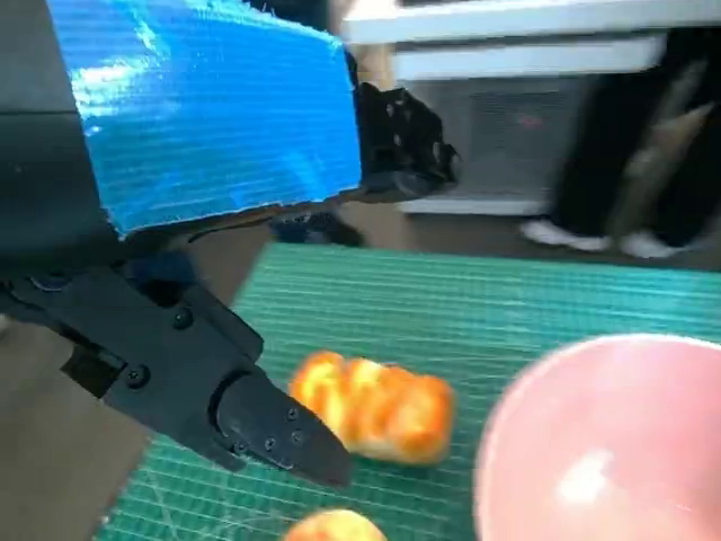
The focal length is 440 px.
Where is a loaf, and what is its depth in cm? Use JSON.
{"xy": [389, 411], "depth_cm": 27.9}
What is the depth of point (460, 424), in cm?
31.4
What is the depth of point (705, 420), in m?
0.241
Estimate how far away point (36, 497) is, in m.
1.028
